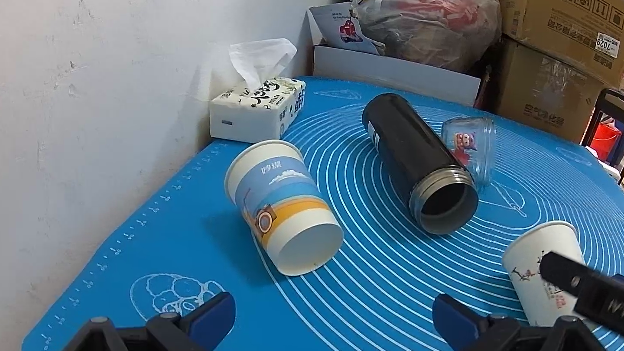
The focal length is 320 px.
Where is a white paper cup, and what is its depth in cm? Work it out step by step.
Pixel: (268, 180)
Endpoints: (246, 148), (323, 263)
Span in pixels = √((323 - 246)² + (263 - 148)²) = 138 px
Real span ≈ 10.2 cm
Distance = focal length · real span / span in pixels = 320 · 10.2 / 138 = 23.7 cm
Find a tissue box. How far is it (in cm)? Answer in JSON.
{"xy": [244, 115], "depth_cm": 34.9}
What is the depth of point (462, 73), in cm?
61.1
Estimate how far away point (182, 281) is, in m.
0.211
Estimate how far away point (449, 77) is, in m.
0.576
